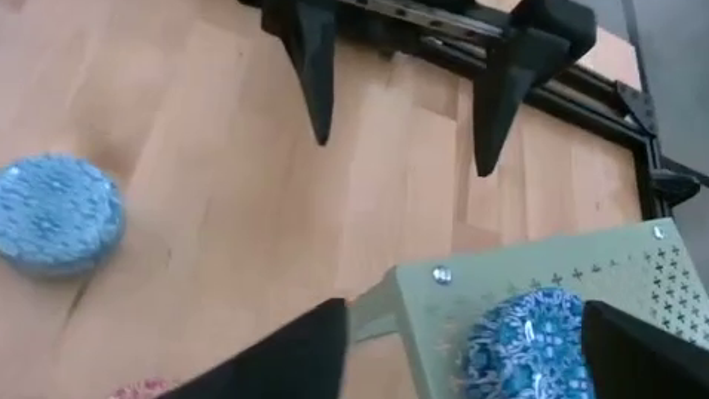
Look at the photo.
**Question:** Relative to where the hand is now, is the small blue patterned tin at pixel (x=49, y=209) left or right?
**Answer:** left

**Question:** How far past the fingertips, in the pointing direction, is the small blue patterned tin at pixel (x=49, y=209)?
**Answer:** 0.140 meters

